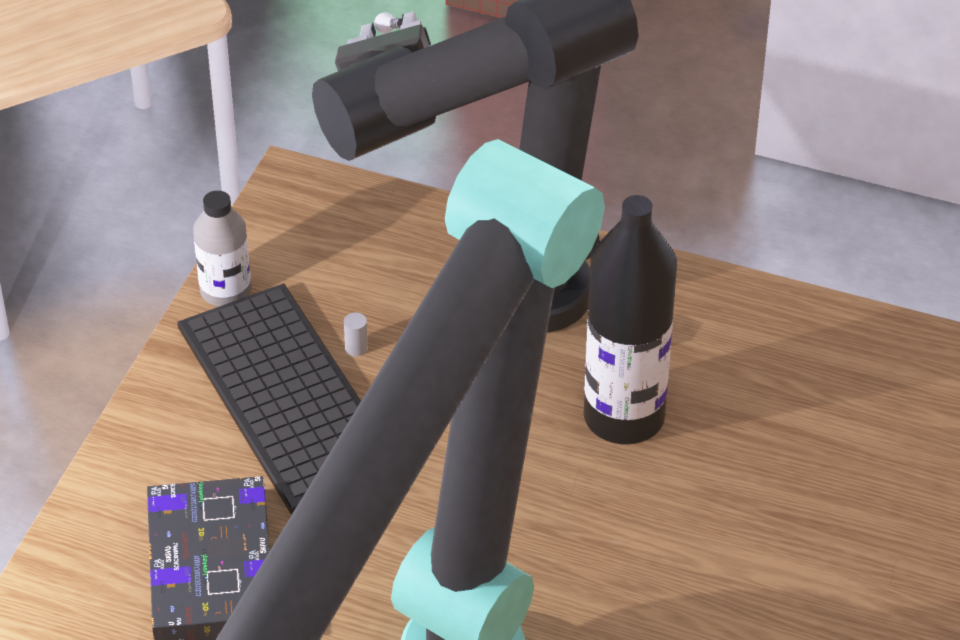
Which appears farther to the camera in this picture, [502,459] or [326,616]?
[502,459]

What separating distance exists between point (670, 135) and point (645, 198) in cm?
156.6

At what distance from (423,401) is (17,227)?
1.98m

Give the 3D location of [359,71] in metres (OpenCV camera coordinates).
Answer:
(-0.125, -0.258, 2.687)

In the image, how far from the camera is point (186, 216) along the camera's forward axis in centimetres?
399.2

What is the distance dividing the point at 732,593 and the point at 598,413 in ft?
0.82

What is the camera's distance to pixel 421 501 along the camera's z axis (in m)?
2.70

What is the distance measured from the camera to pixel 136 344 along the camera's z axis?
3805 mm

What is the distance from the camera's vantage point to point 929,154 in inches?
155.82

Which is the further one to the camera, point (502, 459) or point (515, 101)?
point (515, 101)

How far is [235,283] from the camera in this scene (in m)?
2.88

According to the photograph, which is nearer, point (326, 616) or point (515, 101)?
point (326, 616)

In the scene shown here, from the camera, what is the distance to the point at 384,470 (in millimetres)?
2097

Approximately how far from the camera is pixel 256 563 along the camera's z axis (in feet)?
8.54

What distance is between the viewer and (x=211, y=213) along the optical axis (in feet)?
9.23

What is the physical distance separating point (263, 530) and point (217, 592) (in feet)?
0.29

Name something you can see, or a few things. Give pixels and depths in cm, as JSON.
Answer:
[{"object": "box", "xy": [203, 553], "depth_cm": 261.2}, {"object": "bottle", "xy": [629, 328], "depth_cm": 262.8}]

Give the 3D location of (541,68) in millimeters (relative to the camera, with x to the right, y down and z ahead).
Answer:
(61, -248, 2555)
